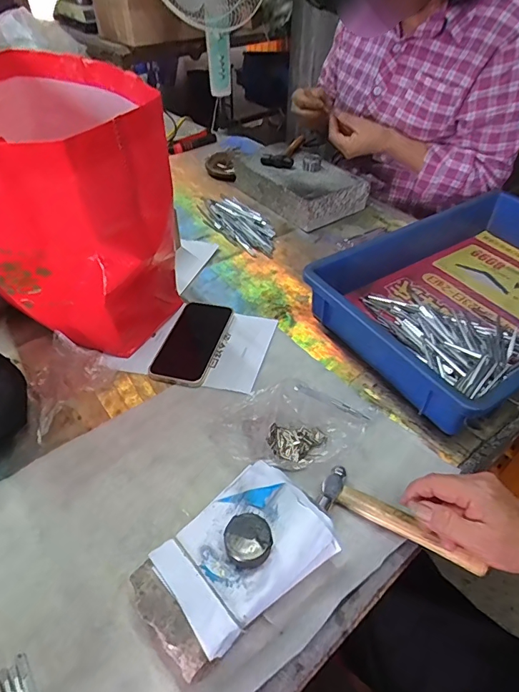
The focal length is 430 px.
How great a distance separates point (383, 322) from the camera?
603 mm

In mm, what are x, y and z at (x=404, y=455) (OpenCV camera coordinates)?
(157, 118, 468)

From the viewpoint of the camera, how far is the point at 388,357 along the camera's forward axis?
0.507m

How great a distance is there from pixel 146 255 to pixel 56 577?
1.105 feet

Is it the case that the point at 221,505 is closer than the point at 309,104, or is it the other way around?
the point at 221,505

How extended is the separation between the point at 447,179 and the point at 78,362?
679 millimetres

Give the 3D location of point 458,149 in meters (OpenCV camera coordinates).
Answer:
(0.343, -0.338, 0.749)

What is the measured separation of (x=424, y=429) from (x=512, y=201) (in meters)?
0.418

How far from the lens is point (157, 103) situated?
43.4 centimetres

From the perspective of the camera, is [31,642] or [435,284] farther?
[435,284]

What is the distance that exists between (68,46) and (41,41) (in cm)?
6.5

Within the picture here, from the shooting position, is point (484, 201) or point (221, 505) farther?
point (484, 201)

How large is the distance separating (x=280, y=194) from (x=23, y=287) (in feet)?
1.546

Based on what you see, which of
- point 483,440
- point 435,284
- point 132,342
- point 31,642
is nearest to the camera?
point 31,642

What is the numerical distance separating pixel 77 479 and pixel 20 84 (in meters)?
0.455

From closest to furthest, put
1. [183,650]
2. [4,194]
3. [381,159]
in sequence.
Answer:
[183,650]
[4,194]
[381,159]

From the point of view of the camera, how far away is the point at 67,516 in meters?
0.425

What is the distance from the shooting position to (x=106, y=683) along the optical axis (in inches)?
13.26

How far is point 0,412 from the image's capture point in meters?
0.488

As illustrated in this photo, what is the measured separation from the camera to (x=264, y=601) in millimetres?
340

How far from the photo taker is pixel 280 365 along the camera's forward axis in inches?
22.13

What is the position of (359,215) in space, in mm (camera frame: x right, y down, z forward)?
(186, -242, 806)

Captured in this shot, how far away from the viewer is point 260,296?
65.6cm
